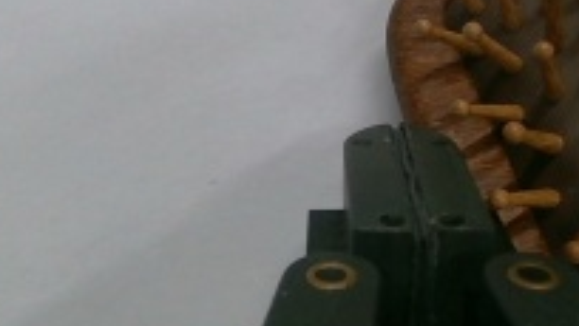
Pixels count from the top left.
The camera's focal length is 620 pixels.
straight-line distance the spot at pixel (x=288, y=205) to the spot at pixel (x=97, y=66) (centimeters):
5.2
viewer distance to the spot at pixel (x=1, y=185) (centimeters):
12.1
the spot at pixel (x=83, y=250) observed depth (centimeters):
11.4
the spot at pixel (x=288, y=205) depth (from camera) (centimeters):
11.6
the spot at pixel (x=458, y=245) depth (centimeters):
7.0
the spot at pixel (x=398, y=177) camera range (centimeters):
8.2
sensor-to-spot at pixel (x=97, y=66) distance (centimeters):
13.3
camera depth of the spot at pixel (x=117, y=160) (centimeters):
12.2
